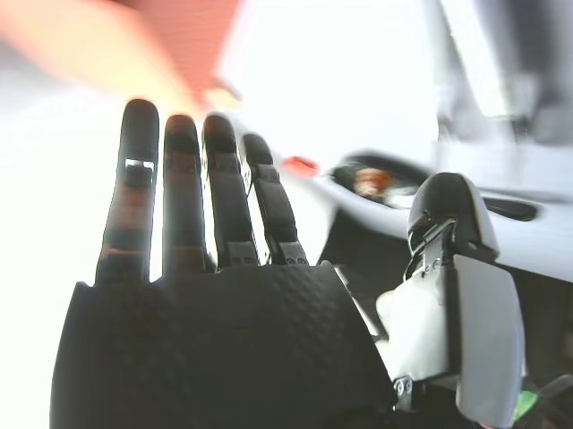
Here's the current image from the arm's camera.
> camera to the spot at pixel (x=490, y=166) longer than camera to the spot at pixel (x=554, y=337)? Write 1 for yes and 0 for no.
0
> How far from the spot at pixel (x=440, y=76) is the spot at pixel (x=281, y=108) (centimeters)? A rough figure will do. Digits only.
19
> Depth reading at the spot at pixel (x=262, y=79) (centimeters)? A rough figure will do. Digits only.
30
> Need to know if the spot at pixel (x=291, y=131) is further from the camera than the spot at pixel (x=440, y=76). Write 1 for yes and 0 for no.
1
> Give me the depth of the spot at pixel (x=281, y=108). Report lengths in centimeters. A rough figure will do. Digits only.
35
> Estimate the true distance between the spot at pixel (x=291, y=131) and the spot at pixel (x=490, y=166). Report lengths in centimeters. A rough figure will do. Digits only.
25
